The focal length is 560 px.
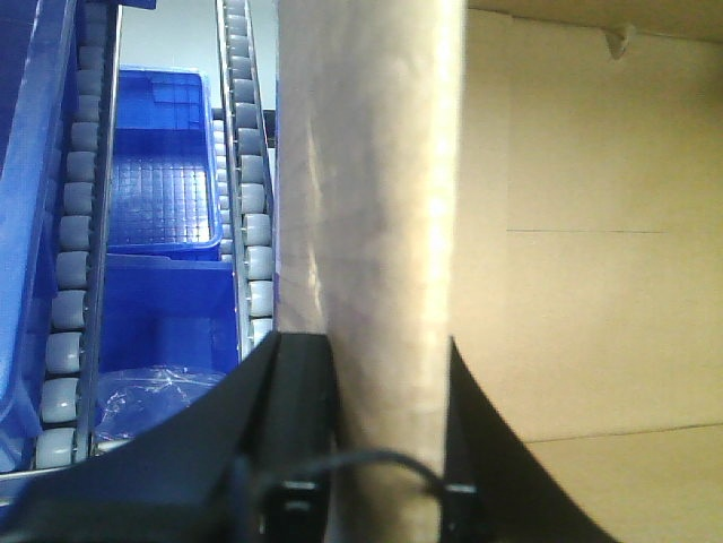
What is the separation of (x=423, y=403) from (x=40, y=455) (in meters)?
0.40

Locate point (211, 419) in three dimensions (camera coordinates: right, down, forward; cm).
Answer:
(-2.0, 2.5, 8.1)

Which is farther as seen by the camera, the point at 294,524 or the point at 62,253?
the point at 62,253

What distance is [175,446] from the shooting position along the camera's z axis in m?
0.07

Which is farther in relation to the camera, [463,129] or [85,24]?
[85,24]

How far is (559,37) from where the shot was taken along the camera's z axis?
342 millimetres

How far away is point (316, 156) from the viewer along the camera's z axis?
0.426 feet

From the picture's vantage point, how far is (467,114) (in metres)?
0.33

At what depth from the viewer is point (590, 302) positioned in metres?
0.35

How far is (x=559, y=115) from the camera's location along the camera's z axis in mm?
347

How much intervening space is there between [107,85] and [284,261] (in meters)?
0.45

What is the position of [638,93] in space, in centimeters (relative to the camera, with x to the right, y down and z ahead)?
(18.5, -9.8, 36.0)

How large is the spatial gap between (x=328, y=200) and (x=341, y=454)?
0.05 m

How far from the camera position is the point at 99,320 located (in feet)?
1.46

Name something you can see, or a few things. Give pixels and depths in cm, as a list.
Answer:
- box (373,170): 8.5 cm

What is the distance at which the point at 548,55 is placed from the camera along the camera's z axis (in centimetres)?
34.1

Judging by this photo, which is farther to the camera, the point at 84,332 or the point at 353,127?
the point at 84,332
